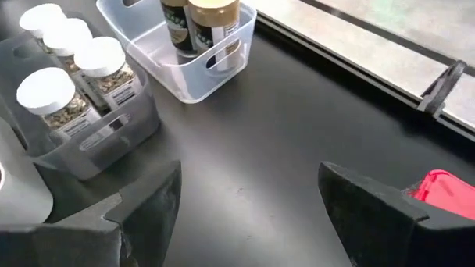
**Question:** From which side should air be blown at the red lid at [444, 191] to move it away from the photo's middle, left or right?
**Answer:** Left.

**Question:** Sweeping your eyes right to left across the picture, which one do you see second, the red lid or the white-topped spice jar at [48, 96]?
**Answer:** The white-topped spice jar.

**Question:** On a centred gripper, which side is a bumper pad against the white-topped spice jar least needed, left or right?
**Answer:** Right.

